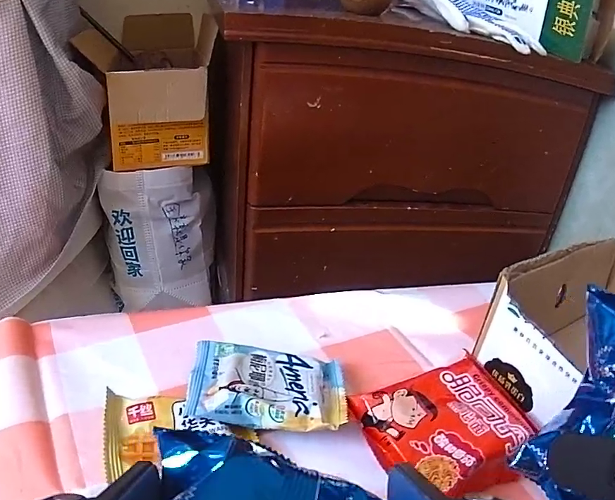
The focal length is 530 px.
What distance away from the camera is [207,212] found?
0.749 metres

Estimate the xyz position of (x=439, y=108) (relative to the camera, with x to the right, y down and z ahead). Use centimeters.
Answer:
(14.7, -16.2, 56.6)

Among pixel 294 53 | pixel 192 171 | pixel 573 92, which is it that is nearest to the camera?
pixel 294 53

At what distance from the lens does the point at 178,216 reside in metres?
0.719

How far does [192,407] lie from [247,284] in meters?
0.394

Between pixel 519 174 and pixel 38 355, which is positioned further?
pixel 519 174

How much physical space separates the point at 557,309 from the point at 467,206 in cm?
30.3

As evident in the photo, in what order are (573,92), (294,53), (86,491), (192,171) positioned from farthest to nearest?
(192,171) → (573,92) → (294,53) → (86,491)

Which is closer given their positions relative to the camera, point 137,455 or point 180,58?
point 137,455

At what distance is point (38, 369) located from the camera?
0.300 metres

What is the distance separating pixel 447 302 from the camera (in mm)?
412

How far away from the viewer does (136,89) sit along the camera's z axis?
602 millimetres

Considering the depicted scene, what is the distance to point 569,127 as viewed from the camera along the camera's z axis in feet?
2.009

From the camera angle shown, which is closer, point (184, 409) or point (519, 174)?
point (184, 409)

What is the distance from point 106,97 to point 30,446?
485mm

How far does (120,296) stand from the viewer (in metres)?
0.791

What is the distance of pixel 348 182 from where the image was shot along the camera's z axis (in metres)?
0.599

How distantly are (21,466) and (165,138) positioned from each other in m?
0.495

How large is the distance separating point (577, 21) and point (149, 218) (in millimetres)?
597

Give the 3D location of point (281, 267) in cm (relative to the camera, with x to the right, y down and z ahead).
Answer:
(-3.2, 2.1, 64.4)

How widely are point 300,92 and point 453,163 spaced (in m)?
0.207

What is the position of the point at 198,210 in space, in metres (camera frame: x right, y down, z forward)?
(-0.152, -0.058, 0.732)

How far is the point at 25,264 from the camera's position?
58.6cm
